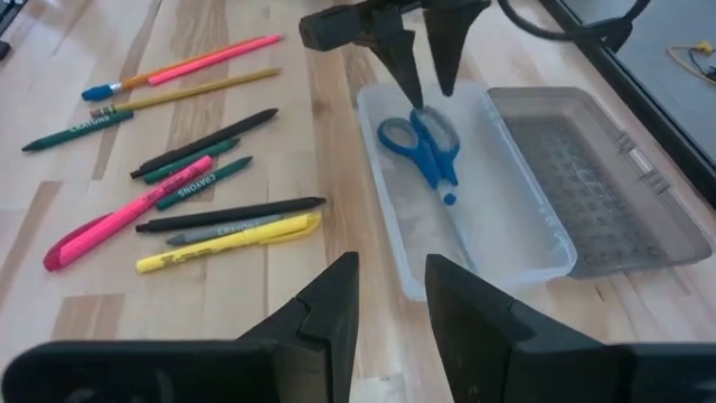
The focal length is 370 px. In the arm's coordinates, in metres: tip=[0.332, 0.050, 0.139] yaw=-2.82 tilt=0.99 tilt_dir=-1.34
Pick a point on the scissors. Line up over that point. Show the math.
Scissors: at (421, 139)
Where the gripper would land: (343, 373)
Offset right in the image: about 0.069 m
Offset up in the image: about 0.207 m
Image right, in the arm's axes = (cos(yaw), sin(yaw)) = (cos(-2.82), sin(-2.82)) = (-0.949, -0.316)
Image up, in the arm's axes = (-sin(yaw), cos(yaw)) = (0.316, -0.949)
Move = offset right * image right + offset up * image up = 0.069 * (-0.949, -0.316) + 0.207 * (0.316, -0.949) = (0.000, -0.218) m
Goal = tip + move = (0.332, 0.050) + (0.000, -0.218) = (0.332, -0.168) m
Distance to move = sqrt(0.000^2 + (-0.218)^2) = 0.218 m
Lined up to begin with (within 0.02 m)? 0.218 >= 0.02, so no
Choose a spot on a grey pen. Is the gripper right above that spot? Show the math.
Grey pen: at (227, 228)
Where the gripper would land: (343, 373)
Offset right in the image: about -0.093 m
Offset up in the image: about 0.101 m
Image right, in the arm's axes = (cos(yaw), sin(yaw)) = (cos(-2.82), sin(-2.82)) = (-0.949, -0.316)
Image up, in the arm's axes = (-sin(yaw), cos(yaw)) = (0.316, -0.949)
Move = offset right * image right + offset up * image up = -0.093 * (-0.949, -0.316) + 0.101 * (0.316, -0.949) = (0.120, -0.066) m
Goal = tip + move = (0.332, 0.050) + (0.120, -0.066) = (0.452, -0.016) m
Distance to move = sqrt(0.120^2 + (-0.066)^2) = 0.137 m
Lined up (within 0.02 m)? 0.137 >= 0.02, so no
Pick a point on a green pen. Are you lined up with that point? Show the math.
Green pen: at (237, 166)
Where the gripper would land: (343, 373)
Offset right in the image: about -0.097 m
Offset up in the image: about 0.164 m
Image right, in the arm's axes = (cos(yaw), sin(yaw)) = (cos(-2.82), sin(-2.82)) = (-0.949, -0.316)
Image up, in the arm's axes = (-sin(yaw), cos(yaw)) = (0.316, -0.949)
Move = offset right * image right + offset up * image up = -0.097 * (-0.949, -0.316) + 0.164 * (0.316, -0.949) = (0.144, -0.125) m
Goal = tip + move = (0.332, 0.050) + (0.144, -0.125) = (0.476, -0.075) m
Distance to move = sqrt(0.144^2 + (-0.125)^2) = 0.191 m
Lined up (within 0.02 m)? 0.191 >= 0.02, so no
